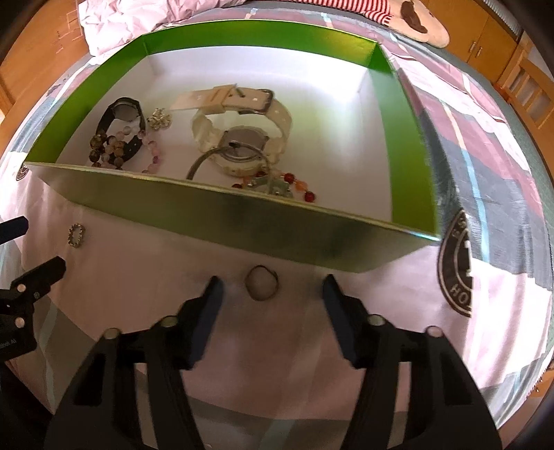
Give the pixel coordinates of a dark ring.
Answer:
(261, 282)

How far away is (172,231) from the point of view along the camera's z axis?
12.8cm

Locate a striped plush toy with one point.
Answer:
(409,13)

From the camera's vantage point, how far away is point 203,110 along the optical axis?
103mm

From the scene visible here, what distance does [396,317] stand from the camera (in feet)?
0.38

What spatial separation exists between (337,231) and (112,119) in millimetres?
239

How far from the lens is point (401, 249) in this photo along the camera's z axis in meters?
0.07

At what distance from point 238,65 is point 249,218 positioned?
21.6cm

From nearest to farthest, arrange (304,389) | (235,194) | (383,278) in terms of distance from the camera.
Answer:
(235,194) → (304,389) → (383,278)

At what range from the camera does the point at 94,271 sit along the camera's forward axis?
0.387 feet

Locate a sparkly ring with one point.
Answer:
(76, 235)

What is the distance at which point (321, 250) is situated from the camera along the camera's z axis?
0.319ft

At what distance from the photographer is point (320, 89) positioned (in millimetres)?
195

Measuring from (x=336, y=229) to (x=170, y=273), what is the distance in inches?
4.13

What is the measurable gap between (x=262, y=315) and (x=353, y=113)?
0.646ft

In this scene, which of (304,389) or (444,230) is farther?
(444,230)

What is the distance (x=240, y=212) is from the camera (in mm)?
75

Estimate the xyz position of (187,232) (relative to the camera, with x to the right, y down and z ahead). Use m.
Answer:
(-0.052, 0.004, 0.122)

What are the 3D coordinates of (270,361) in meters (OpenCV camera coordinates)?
(-0.001, 0.079, 0.106)

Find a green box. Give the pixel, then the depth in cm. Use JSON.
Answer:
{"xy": [225, 215], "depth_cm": 8.0}

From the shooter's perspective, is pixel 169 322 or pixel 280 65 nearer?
pixel 169 322

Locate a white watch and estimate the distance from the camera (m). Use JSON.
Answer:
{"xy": [242, 138], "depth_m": 0.141}
